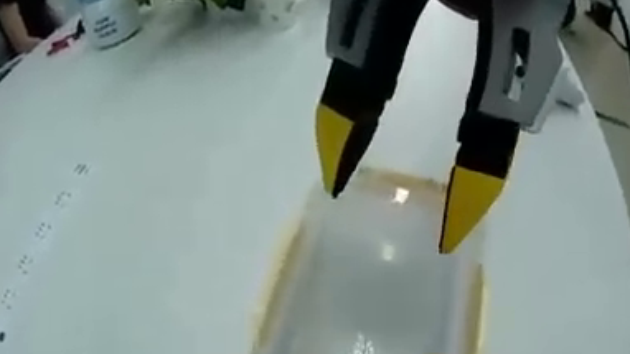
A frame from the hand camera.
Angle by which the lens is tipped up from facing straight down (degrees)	40
